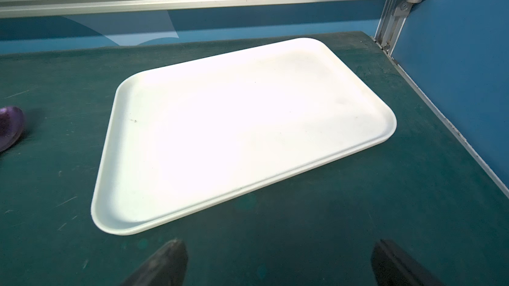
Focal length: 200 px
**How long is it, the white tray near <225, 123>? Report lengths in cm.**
33.0 centimeters

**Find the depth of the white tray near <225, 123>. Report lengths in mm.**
258 millimeters

